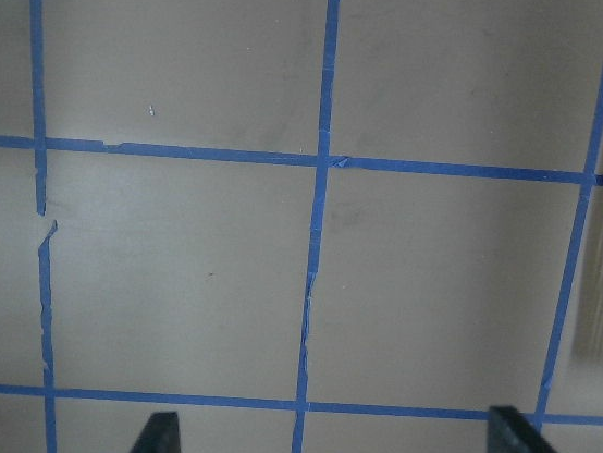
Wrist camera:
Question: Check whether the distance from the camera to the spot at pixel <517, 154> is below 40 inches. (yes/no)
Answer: yes

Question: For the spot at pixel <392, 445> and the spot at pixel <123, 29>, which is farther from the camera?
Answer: the spot at pixel <392, 445>

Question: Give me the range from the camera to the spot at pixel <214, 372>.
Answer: roughly 19.1 inches

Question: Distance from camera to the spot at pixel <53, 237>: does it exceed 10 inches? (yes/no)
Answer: yes

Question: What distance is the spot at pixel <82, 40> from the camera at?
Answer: roughly 16.4 inches

